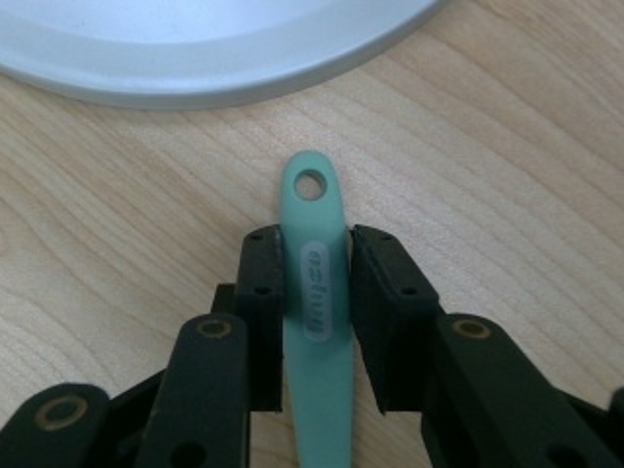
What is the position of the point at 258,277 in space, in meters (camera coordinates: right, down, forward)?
(-0.010, 0.008, 0.076)

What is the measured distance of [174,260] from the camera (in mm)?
111

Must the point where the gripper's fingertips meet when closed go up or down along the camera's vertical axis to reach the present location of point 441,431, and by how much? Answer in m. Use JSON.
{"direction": "down", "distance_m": 0.026}

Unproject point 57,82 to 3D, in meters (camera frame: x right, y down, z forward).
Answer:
(-0.062, -0.037, 0.098)

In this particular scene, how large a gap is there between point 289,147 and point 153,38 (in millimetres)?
42

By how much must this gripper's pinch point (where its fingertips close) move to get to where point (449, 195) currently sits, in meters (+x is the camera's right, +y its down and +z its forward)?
(0.036, -0.017, 0.003)

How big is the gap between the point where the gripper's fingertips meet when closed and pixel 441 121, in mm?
49

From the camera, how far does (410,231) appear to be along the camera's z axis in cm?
11.5

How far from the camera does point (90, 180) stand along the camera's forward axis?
0.108m

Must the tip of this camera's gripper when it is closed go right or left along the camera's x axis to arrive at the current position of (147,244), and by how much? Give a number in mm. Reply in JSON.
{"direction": "left", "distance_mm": 44}

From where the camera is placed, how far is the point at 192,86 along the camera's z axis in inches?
3.91

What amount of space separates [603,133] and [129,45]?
0.406 feet

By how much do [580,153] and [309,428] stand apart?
0.099 meters

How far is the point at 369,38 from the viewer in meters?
0.102

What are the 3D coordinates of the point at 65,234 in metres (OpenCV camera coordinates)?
(-0.066, 0.000, 0.108)

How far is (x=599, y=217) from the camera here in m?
0.119

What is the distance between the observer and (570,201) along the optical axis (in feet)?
0.387

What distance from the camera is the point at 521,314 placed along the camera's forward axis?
118 mm

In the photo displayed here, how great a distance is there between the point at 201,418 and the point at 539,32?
0.124 metres

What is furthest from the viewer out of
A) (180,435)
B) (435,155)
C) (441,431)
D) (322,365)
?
(435,155)

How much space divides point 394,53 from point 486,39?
0.080 ft

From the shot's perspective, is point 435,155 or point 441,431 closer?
point 441,431

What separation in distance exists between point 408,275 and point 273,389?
0.032m

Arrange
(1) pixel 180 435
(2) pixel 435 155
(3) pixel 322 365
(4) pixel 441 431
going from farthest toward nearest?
1. (2) pixel 435 155
2. (3) pixel 322 365
3. (4) pixel 441 431
4. (1) pixel 180 435

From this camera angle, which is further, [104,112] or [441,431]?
[104,112]

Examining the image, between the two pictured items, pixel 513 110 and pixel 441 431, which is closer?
pixel 441 431

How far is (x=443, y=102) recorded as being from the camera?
11.5 cm
